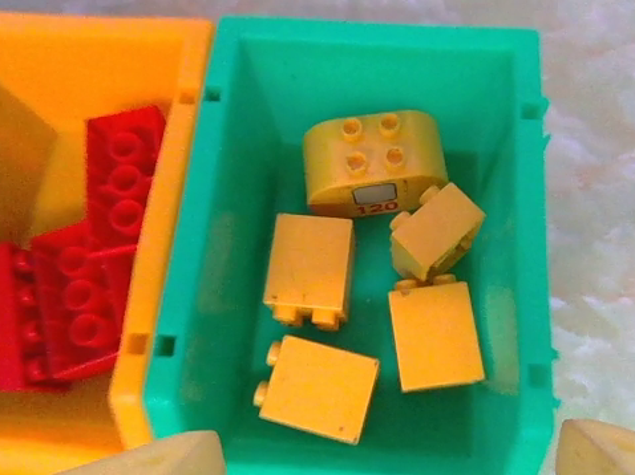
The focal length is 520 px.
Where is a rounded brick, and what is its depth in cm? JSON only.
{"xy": [373, 161], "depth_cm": 21.4}
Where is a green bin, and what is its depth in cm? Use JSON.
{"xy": [190, 327], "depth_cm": 16.1}
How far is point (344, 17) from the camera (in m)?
0.29
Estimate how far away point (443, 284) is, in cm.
20.9
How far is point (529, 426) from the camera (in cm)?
14.8
